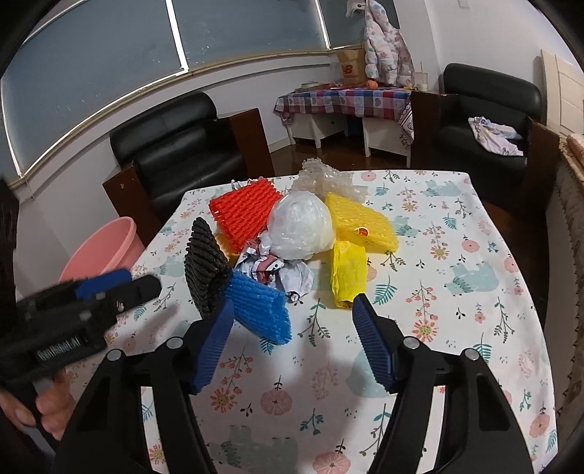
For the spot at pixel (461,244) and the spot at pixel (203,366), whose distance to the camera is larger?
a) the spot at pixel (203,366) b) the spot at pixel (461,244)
b
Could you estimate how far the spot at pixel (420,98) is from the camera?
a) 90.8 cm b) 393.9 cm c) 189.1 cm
a
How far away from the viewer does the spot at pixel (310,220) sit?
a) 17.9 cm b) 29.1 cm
a
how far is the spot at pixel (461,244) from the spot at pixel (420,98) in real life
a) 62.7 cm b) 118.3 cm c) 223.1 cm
b
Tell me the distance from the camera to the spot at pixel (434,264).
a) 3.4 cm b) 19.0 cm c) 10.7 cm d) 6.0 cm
b
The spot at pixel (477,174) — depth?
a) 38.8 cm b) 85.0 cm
b
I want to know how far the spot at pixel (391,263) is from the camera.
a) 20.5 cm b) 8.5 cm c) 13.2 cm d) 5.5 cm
a
